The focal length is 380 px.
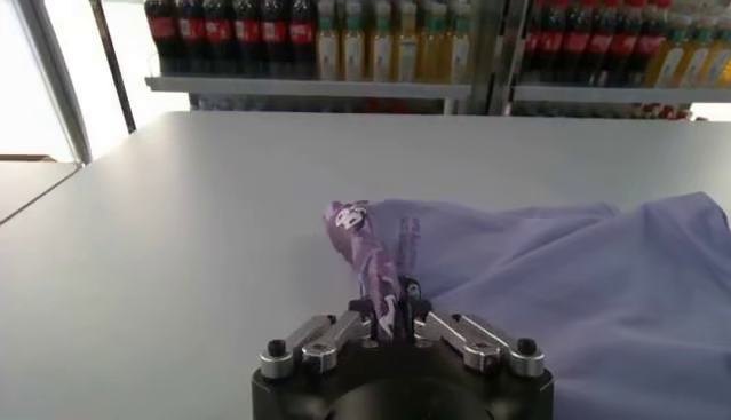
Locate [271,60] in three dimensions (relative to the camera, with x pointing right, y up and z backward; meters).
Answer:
(-0.254, 0.405, -1.027)

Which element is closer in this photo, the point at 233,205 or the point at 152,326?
the point at 152,326

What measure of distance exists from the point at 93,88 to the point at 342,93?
128.1 cm

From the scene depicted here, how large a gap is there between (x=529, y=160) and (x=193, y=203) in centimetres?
36.6

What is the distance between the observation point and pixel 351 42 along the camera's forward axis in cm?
100.7

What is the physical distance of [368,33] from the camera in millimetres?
1018

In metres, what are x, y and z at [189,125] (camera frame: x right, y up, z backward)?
(-0.231, 0.111, -0.495)

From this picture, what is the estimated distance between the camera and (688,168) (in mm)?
445

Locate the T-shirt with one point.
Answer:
[572,274]

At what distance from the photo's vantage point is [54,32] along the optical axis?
4.966 feet

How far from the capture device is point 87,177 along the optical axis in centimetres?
36.5

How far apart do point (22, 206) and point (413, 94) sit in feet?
3.000

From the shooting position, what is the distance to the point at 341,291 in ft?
0.824

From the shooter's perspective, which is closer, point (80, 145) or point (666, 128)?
point (666, 128)

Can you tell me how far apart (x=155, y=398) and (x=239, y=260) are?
108 mm

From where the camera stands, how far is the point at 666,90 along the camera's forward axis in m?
1.093

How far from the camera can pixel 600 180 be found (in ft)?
1.347

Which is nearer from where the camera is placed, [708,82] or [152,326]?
[152,326]
